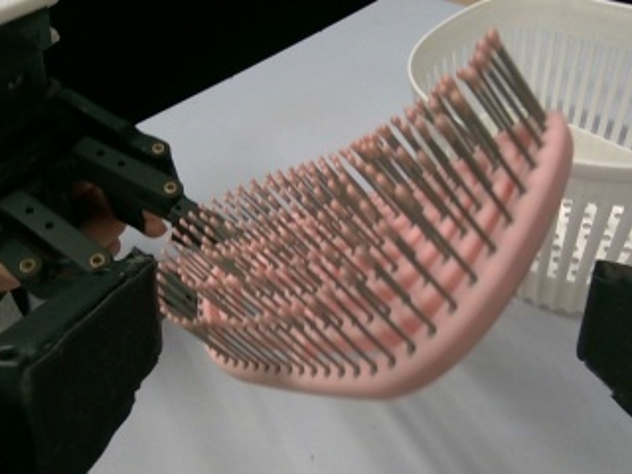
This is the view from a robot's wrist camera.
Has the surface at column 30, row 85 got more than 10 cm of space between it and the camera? Yes
